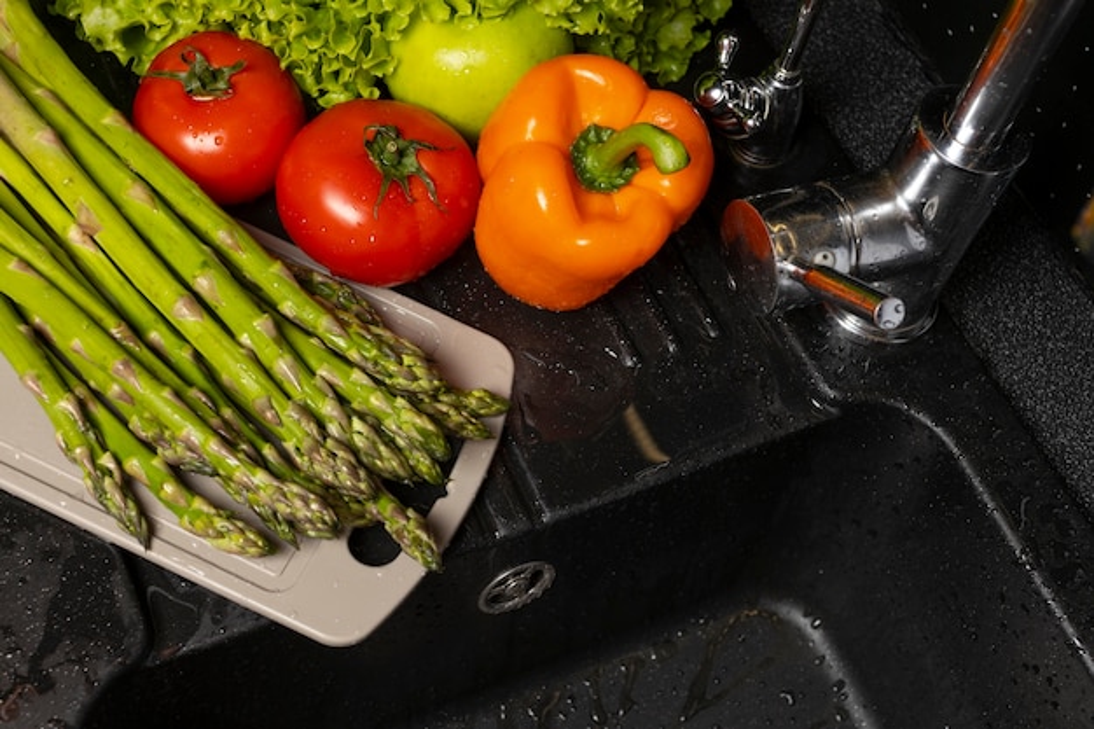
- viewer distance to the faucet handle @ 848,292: 80.7 cm.
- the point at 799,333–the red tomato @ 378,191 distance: 17.7 cm.
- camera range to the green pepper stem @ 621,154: 81.7 cm.
